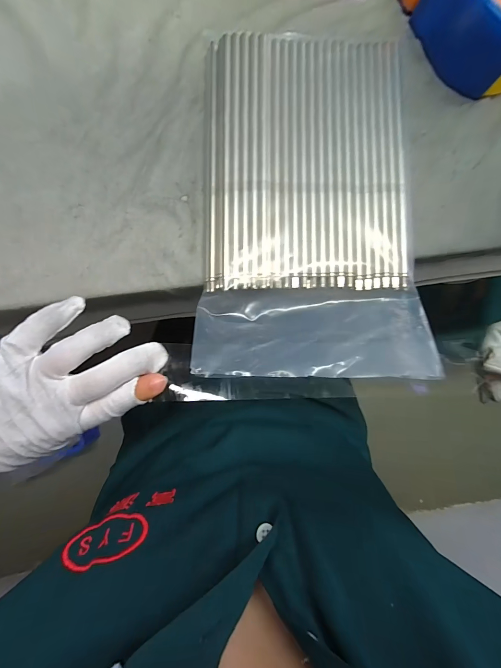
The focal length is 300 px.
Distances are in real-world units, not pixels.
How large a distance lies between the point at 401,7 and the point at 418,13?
0.93 inches

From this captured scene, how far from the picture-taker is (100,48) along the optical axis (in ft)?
0.91

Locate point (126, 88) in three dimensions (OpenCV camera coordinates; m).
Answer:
(-0.116, -0.230, 0.278)

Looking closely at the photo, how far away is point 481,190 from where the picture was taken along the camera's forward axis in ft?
0.91

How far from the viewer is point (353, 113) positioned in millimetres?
267

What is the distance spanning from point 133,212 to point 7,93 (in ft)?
0.53

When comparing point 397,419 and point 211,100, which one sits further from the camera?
point 397,419

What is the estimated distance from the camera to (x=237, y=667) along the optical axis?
0.443 ft

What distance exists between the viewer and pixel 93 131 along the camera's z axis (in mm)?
272

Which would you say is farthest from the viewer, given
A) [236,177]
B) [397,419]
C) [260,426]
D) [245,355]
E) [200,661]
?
[397,419]

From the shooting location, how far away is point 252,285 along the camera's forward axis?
0.25 m

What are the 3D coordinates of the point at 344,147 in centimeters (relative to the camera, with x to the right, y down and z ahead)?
(8.4, -16.7, 26.5)

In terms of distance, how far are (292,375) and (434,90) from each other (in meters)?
0.30

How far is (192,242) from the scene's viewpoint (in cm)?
26.5

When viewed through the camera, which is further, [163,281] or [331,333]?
[163,281]

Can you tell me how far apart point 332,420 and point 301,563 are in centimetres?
21.5

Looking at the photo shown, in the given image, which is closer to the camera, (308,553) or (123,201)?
(308,553)

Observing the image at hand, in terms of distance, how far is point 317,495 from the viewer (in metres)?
0.21

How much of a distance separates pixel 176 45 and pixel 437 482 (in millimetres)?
717

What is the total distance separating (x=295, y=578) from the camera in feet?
0.51

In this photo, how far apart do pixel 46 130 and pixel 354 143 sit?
28.1 cm

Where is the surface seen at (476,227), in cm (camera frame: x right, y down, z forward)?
(20.8, -9.8, 27.3)

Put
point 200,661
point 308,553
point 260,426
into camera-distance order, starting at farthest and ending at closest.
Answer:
1. point 260,426
2. point 308,553
3. point 200,661
